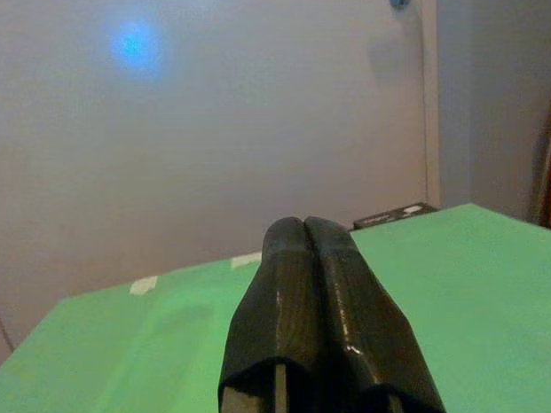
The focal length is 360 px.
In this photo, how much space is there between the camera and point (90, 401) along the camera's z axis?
0.30 meters

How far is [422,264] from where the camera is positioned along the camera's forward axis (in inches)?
15.87

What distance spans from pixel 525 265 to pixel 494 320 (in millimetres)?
106

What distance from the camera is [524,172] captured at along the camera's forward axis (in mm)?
901

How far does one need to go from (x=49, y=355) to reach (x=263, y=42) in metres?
0.55

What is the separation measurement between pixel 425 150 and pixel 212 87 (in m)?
0.48

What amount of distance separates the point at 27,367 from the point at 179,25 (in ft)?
1.69

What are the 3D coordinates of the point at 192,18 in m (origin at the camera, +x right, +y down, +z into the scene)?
(-0.134, -0.307, 0.587)

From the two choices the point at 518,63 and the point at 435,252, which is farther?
the point at 518,63

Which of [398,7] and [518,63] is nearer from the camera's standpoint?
[398,7]

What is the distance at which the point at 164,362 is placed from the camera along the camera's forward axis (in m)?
0.33

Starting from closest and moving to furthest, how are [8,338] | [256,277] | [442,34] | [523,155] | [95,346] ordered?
[256,277] → [95,346] → [8,338] → [442,34] → [523,155]

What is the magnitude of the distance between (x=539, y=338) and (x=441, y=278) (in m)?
0.10

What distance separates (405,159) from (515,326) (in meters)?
0.54

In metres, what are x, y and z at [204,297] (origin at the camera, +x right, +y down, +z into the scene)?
(-0.082, 0.106, 0.422)

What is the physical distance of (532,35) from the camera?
0.81 metres

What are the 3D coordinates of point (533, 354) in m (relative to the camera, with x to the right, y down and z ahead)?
(0.191, 0.110, 0.264)

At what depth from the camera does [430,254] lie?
1.375 feet

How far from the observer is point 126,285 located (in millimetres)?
494

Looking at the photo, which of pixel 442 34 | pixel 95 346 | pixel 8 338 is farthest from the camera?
pixel 442 34

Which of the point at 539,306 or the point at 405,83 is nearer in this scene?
the point at 539,306

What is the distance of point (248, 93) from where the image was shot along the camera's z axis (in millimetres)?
645

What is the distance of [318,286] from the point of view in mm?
69
